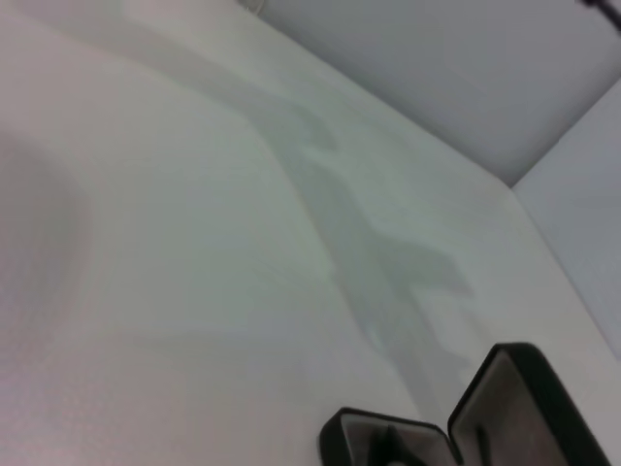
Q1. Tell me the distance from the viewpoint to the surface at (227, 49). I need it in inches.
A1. about 18.5 in

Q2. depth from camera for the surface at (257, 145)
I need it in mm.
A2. about 384 mm

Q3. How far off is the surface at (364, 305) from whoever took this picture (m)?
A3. about 0.328 m

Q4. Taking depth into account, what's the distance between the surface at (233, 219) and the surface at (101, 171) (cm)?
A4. about 7.0 cm

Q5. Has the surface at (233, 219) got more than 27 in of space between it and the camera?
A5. no

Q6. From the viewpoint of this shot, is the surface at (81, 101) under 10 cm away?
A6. no

